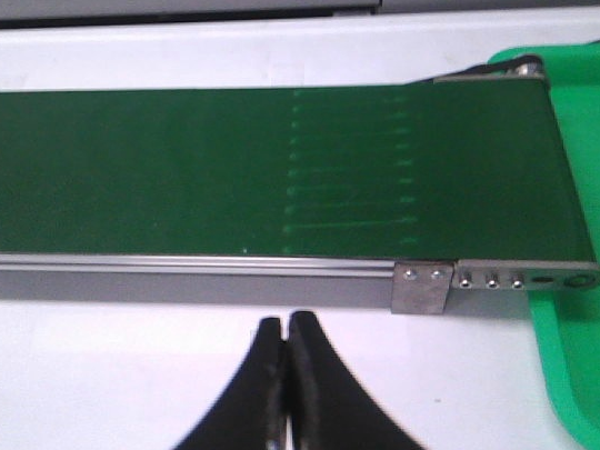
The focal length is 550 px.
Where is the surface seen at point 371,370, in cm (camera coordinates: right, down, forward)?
(4.5, 9.2, 35.4)

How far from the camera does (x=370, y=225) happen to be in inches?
13.09

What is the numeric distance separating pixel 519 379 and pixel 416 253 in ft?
0.348

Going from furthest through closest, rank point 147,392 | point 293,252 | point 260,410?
1. point 147,392
2. point 293,252
3. point 260,410

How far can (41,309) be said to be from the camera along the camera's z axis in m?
0.395

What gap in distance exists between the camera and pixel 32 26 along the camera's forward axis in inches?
23.23

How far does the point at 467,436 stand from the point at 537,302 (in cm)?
8.9

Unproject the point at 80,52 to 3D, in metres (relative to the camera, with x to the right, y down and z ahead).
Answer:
(-0.227, -0.178, 0.557)

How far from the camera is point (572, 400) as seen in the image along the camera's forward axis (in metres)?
0.306

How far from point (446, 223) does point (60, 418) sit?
270mm

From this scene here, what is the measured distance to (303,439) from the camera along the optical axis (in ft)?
0.258

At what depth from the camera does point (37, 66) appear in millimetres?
550

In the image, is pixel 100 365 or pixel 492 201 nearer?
pixel 492 201

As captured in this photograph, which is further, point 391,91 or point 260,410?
point 391,91

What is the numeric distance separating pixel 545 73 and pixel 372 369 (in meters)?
0.238

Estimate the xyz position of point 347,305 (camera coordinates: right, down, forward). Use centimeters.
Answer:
(3.2, 5.5, 38.0)

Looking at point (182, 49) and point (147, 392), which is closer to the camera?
point (147, 392)

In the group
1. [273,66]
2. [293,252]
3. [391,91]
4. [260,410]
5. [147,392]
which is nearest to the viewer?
[260,410]

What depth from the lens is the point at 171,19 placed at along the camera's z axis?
0.575 m

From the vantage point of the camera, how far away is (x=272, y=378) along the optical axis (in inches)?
3.42

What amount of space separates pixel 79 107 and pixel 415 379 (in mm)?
307

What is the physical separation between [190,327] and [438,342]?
6.56 inches

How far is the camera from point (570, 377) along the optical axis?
0.342m
